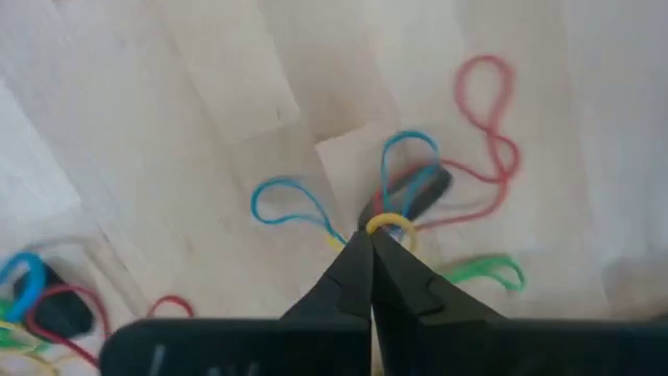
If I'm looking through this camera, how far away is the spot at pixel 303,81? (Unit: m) 0.18 m.
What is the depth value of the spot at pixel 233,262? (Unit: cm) 21 cm.
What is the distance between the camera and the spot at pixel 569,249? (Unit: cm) 21 cm.
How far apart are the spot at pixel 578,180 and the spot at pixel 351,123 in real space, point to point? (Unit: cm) 14 cm.
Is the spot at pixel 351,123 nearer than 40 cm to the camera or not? Yes.
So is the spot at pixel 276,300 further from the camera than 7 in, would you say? Yes.
